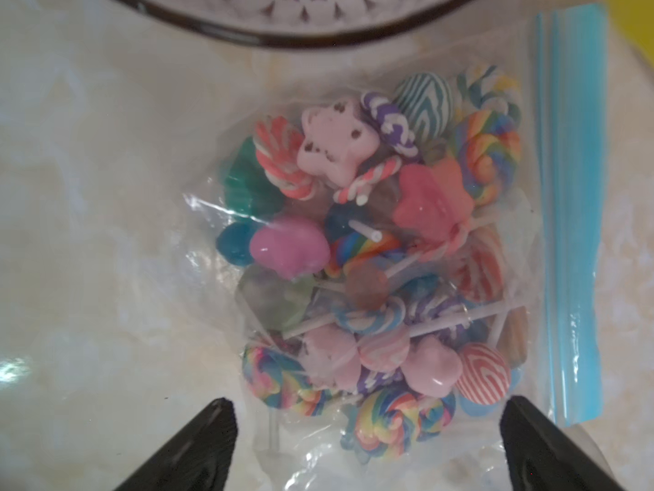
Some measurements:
Could you work out the distance between the point at 641,55 and the point at 633,212? Report lengths in millimetres. Digits only.
53
Distance of the point at 517,90 from the lens? Report lengths in millimetres. Digits only.
98
Determine the distance from the point at 507,8 to the point at 187,336. Report lengths in millimetres. Digits only.
152
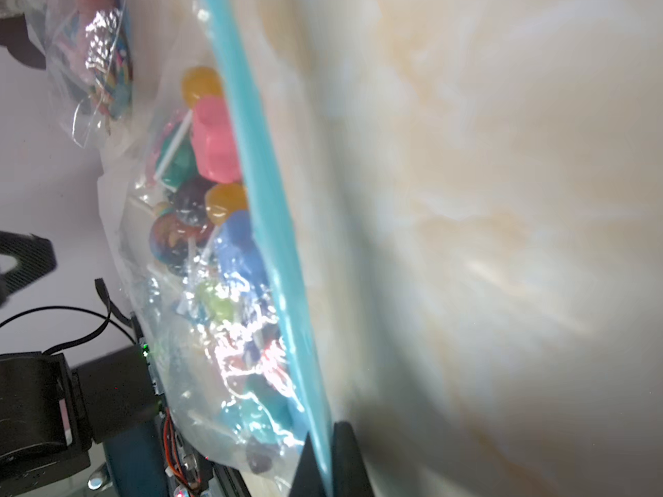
Could you work out the distance between the point at 80,287 and the point at 69,452? Report lengths in millimetres. Digits only.
387
Distance of the point at 422,379 from the lens? Report lengths in millimetres. Digits only.
74
Determine the distance from the point at 422,379 to the point at 480,262. Report lengths in millimetres. Digits only.
30
